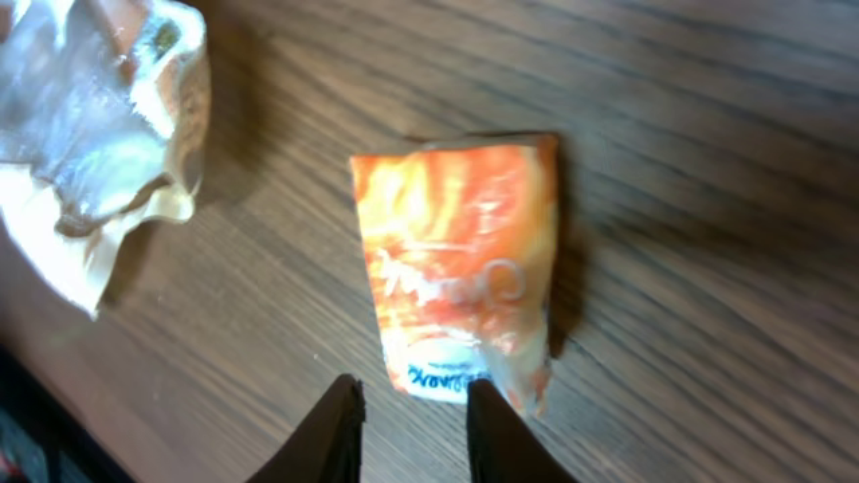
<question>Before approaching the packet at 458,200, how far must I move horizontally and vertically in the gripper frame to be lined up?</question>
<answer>0.8 cm right and 3.5 cm up.</answer>
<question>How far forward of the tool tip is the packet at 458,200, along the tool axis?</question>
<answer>Around 3.2 cm.</answer>
